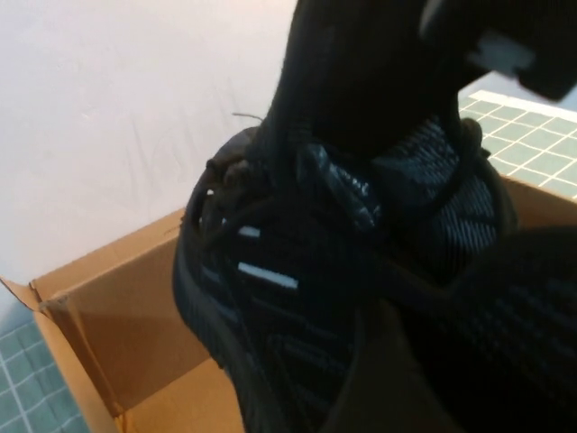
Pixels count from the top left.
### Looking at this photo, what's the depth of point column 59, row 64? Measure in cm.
46 cm.

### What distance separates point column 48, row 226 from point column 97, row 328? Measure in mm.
164 mm.

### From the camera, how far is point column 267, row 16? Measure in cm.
57 cm.

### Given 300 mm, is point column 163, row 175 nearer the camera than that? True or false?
False.

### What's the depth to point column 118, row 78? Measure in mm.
499 mm.

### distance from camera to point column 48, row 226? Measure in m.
0.52 m.

